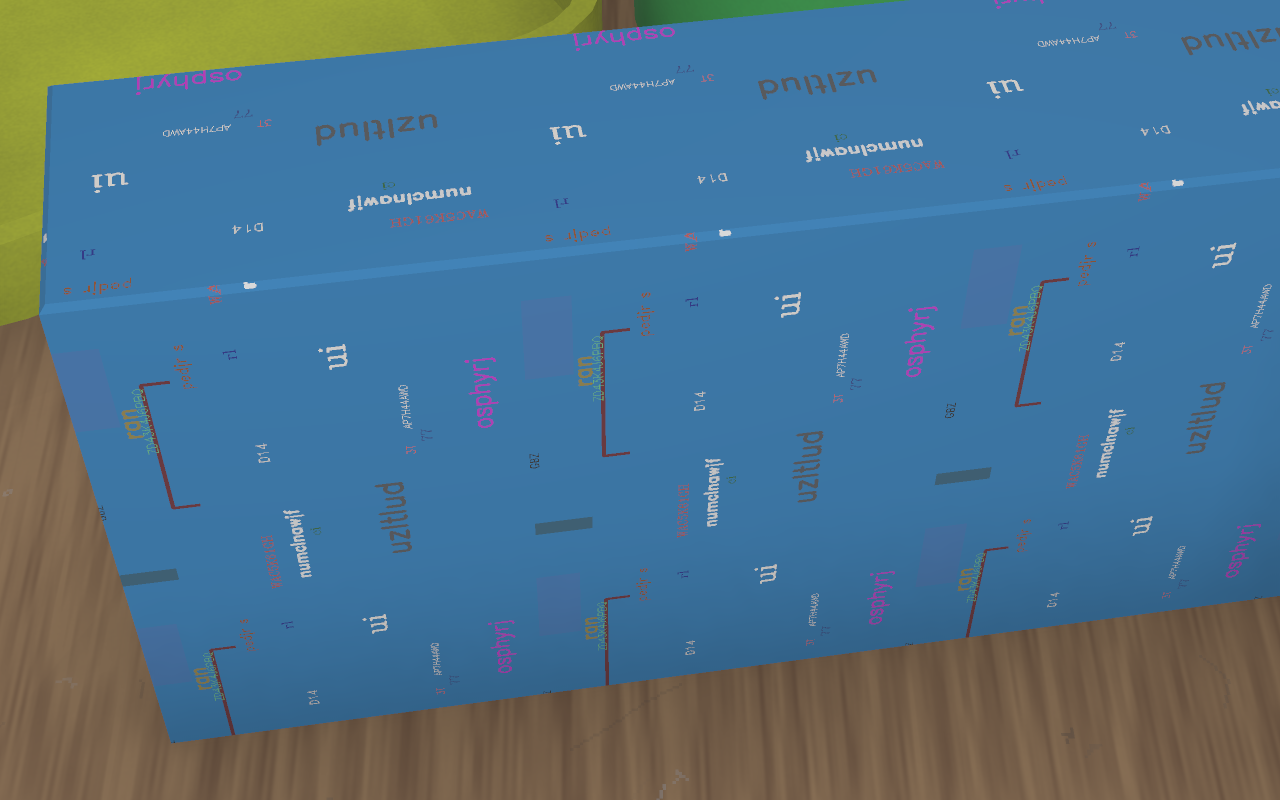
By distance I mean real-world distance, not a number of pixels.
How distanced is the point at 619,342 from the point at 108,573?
0.111 metres

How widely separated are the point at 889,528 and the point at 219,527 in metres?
0.091

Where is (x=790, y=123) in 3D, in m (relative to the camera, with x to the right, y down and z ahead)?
(0.018, -0.034, 0.255)

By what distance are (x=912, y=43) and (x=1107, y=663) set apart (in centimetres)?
10.3

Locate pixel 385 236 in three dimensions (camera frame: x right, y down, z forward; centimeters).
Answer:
(-2.9, -1.9, 24.2)

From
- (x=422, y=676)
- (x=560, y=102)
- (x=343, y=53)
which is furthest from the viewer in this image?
(x=343, y=53)

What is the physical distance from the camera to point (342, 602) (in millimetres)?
284

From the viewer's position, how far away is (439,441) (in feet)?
0.860

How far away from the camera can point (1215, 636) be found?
31.7 cm

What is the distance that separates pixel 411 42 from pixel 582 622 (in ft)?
0.493

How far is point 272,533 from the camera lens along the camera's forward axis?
10.65 inches

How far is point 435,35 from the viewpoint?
40.4 cm

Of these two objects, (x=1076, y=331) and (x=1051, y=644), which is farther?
(x=1051, y=644)

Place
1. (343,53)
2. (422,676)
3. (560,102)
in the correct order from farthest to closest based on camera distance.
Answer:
(343,53)
(422,676)
(560,102)

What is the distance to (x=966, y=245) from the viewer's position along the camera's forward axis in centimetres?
25.1

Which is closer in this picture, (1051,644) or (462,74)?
(462,74)

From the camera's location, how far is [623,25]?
1.349 feet

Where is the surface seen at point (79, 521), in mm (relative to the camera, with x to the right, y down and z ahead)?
(-88, 19, 330)

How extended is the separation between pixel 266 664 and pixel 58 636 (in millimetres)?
43

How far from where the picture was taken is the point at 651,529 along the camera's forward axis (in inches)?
11.13

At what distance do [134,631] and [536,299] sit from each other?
0.106 metres

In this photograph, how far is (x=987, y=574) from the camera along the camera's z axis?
0.304 m
